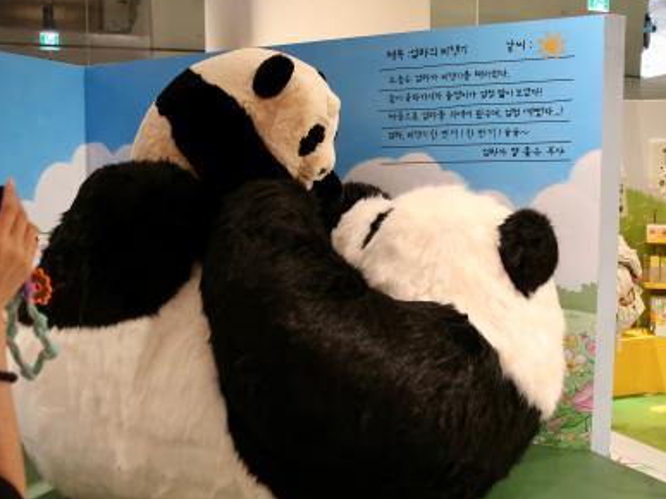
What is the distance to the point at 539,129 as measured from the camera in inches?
71.1

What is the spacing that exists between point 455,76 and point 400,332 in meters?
0.85

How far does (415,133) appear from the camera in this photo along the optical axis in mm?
1953

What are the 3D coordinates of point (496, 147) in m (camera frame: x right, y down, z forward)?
(0.39, -0.24, 1.85)

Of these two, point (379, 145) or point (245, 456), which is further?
point (379, 145)

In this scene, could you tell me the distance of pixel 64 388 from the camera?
1.39 metres

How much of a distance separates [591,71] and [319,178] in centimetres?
65

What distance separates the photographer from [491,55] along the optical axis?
6.05ft

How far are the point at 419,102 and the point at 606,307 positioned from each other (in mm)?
667

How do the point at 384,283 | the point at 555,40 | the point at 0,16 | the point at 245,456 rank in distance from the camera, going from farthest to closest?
1. the point at 0,16
2. the point at 555,40
3. the point at 384,283
4. the point at 245,456

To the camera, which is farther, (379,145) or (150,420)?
(379,145)

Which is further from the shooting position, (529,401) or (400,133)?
(400,133)

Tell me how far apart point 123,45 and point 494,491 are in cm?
488

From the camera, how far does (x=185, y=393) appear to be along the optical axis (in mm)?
1320

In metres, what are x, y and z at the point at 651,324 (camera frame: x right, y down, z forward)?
(1.90, 0.45, 4.65)

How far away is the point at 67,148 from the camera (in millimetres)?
2429

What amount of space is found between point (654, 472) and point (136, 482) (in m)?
2.58

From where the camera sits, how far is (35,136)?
7.39 ft

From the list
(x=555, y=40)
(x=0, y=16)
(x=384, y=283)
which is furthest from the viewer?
(x=0, y=16)

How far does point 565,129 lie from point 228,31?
1160 mm

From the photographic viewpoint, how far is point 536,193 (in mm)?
1825

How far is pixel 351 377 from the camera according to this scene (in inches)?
46.8

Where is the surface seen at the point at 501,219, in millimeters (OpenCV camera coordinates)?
(341, -60, 1583)
